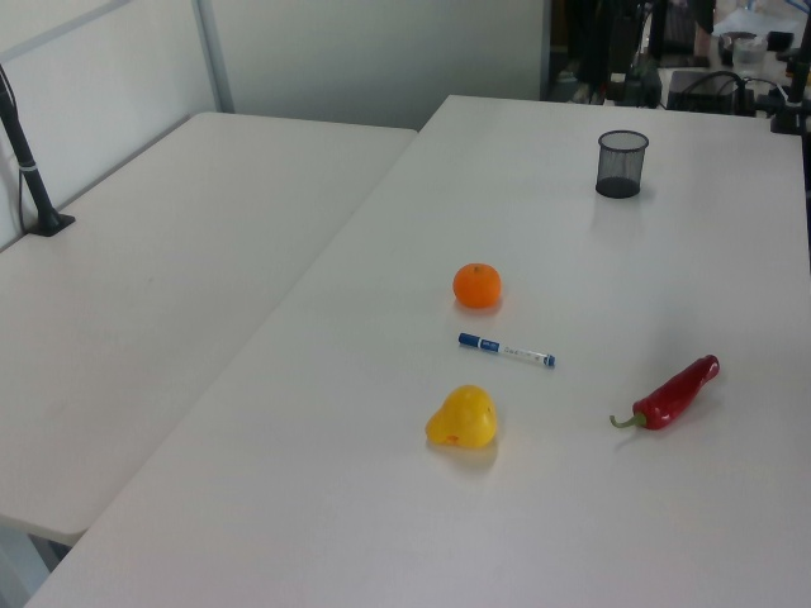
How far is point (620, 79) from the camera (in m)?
0.952
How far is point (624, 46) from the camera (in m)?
0.916
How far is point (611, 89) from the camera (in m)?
0.962
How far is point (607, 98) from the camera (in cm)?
97.6
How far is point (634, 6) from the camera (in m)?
0.921
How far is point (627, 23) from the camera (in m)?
0.905
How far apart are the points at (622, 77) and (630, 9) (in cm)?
7.9
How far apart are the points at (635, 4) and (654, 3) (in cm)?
2.4
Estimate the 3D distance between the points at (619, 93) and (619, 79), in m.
0.017
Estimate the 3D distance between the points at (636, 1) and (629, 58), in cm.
6.7
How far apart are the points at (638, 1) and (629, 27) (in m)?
0.039
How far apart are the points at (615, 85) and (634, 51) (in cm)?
4.5
